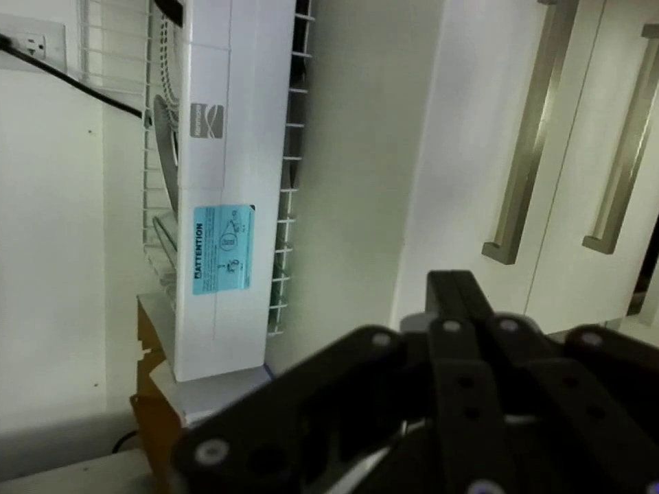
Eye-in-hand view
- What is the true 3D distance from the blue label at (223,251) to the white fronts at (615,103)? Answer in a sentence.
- In the real scene, the blue label and the white fronts are separated by 430 millimetres, point to point.
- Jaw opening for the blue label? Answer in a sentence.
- The real width of the blue label is roughly 61 millimetres.
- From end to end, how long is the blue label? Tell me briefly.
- The estimated length of the blue label is 95 millimetres.
